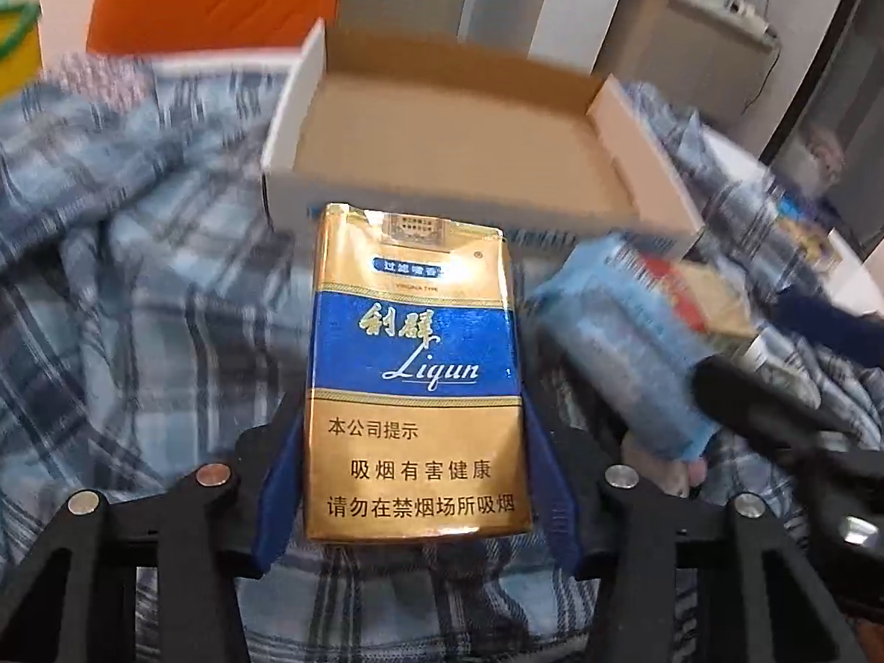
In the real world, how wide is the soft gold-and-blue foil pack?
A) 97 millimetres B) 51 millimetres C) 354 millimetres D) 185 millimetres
B
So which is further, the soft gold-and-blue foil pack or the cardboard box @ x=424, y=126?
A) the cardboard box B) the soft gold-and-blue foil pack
A
